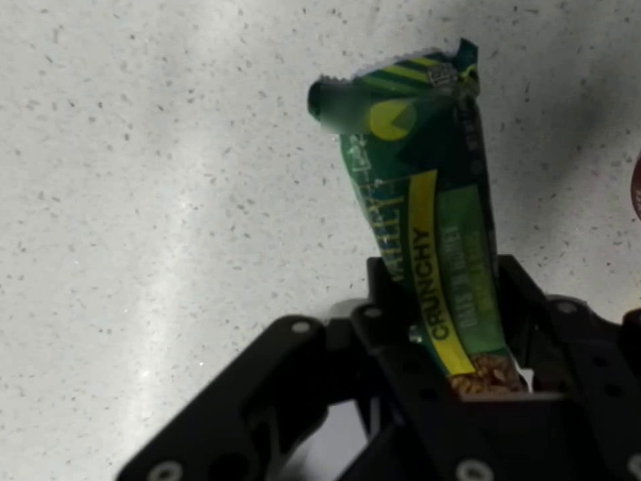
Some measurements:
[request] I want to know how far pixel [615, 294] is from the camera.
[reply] roughly 22.9 cm
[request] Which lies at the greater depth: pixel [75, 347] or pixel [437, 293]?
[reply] pixel [75, 347]
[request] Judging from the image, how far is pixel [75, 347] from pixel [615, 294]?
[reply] roughly 27.3 cm
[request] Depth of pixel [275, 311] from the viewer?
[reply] roughly 24.5 cm
